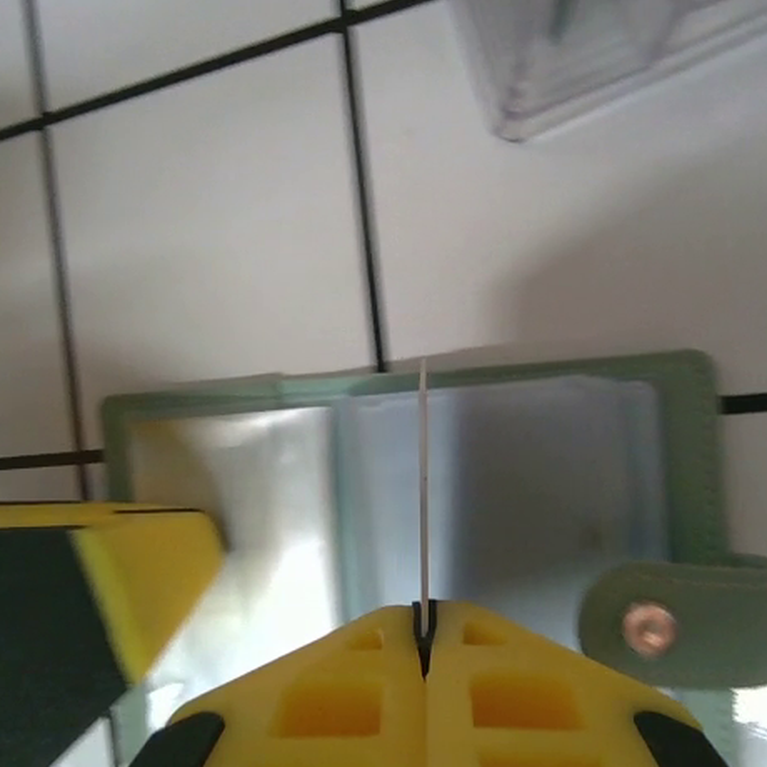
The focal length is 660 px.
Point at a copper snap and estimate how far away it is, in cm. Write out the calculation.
Location: (647, 627)
Opposite edges: (628, 608), (667, 647)
Size in pixels = √((667 − 628)² + (647 − 608)²) = 55 px
Real size ≈ 1.0 cm
Depth = focal length × real size ÷ size in pixels = 660 × 1.0 ÷ 55 = 12.0 cm
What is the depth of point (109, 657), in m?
0.13
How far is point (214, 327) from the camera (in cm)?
17.6
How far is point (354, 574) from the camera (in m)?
0.16
